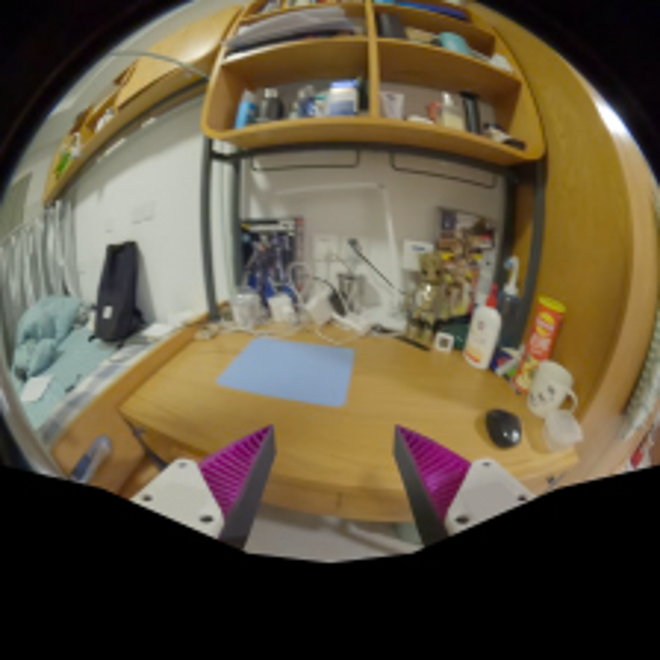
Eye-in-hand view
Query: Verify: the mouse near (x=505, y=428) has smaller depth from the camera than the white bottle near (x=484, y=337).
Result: yes
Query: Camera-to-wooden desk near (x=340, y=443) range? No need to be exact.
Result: Close to 378 mm.
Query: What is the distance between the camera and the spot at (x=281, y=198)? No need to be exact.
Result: Looks like 750 mm.
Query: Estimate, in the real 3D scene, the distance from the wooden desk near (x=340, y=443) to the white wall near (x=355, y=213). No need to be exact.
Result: I'd say 645 mm.
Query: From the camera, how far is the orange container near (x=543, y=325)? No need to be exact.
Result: 385 mm.
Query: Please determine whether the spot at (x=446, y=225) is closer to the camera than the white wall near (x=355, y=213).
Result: yes
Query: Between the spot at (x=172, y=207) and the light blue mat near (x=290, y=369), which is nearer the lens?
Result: the light blue mat near (x=290, y=369)
